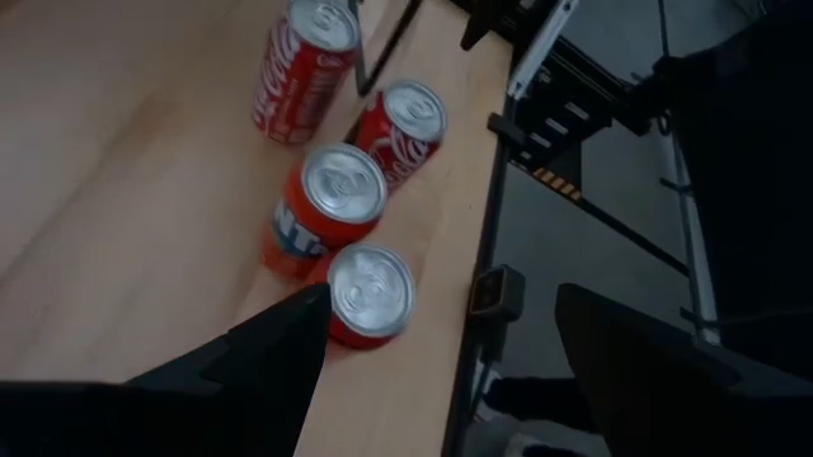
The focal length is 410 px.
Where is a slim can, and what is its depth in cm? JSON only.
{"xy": [365, 273], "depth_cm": 23.7}
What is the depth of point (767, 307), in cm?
195.9
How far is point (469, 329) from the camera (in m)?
0.40
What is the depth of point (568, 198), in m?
1.95
